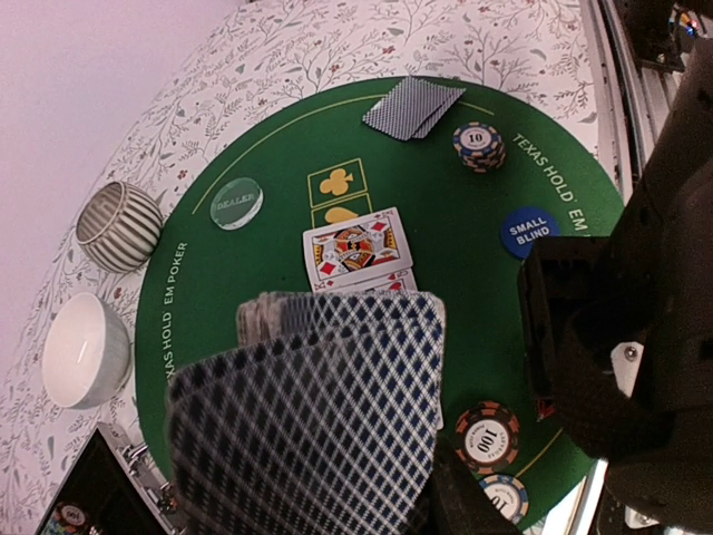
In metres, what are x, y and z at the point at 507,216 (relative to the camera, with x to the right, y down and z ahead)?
(0.123, -0.036, 0.285)

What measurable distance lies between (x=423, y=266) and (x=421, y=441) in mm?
229

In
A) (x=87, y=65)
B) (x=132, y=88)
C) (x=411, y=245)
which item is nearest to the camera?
(x=411, y=245)

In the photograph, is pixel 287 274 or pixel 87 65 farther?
pixel 87 65

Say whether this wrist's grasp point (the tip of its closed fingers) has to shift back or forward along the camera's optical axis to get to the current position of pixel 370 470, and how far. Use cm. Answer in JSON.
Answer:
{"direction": "back", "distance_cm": 3.4}

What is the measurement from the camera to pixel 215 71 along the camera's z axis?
1.848ft

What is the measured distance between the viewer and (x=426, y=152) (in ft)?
1.122

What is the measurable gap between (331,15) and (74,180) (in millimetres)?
507

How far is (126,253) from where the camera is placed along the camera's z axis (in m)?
0.355

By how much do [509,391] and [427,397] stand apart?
0.192 meters

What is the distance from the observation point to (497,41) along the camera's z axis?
1.294 ft

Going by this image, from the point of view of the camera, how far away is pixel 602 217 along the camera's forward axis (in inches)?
10.26

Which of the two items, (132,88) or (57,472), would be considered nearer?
(57,472)

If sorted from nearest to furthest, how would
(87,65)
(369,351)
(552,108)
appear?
(369,351)
(552,108)
(87,65)

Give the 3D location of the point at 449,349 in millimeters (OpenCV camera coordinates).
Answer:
(67, 61, 256)

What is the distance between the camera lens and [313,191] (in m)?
0.360

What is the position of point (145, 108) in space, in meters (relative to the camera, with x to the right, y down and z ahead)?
(-0.386, -0.285, 0.595)

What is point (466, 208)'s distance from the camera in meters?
0.303

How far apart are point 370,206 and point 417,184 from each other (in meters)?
0.046

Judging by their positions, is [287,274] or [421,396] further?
[287,274]

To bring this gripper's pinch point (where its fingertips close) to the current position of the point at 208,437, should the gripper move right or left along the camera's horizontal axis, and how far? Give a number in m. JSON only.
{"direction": "left", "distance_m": 0.018}

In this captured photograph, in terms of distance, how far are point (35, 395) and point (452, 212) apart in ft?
1.864

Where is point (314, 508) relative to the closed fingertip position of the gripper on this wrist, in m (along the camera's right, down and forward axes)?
(-0.007, -0.012, -0.042)

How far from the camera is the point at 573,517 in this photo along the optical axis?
18.1 centimetres

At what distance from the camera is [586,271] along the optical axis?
147mm

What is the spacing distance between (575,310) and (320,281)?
0.678 feet

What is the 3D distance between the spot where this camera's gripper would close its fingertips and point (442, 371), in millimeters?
170
